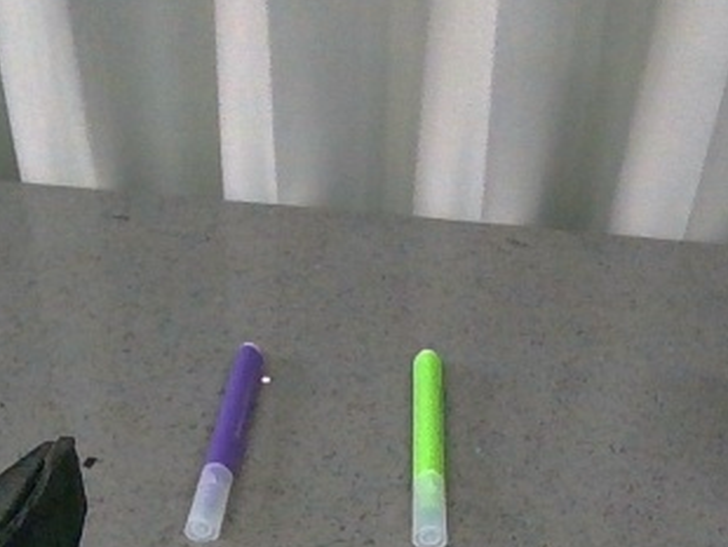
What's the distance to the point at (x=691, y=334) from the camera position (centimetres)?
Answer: Estimated at 57.3 centimetres.
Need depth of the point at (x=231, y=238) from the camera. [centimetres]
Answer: Around 65.2 centimetres.
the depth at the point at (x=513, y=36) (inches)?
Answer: It's roughly 23.8 inches from the lens.
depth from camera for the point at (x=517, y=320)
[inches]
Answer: Looks like 22.7 inches.
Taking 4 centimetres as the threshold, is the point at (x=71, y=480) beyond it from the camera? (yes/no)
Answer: yes
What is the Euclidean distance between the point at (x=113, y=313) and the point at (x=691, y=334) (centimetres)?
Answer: About 35.3 centimetres.
